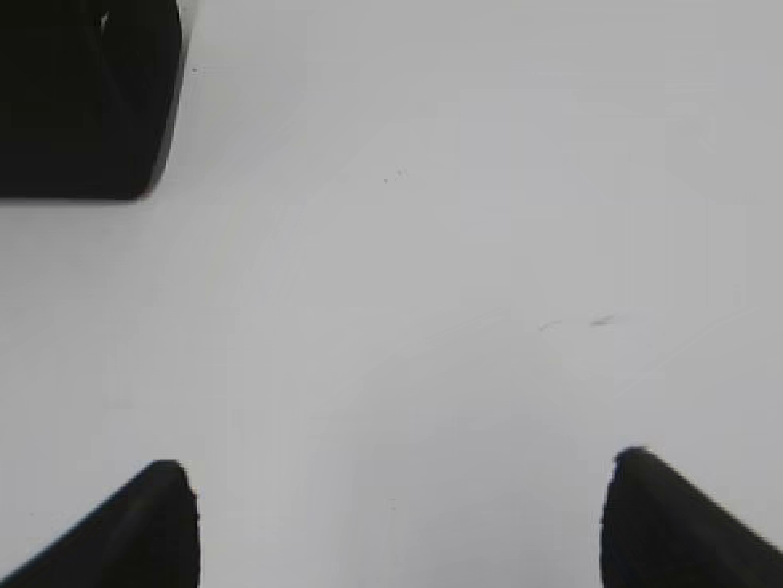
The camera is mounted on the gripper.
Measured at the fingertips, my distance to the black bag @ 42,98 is 36.4 cm.
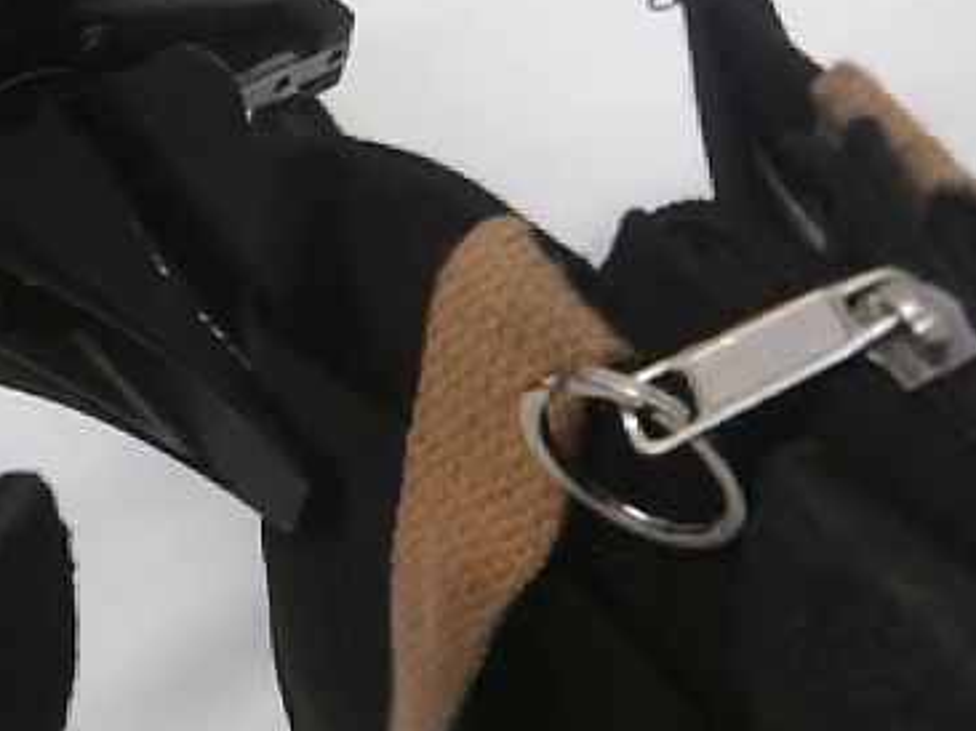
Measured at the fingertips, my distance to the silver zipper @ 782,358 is 4.0 cm.
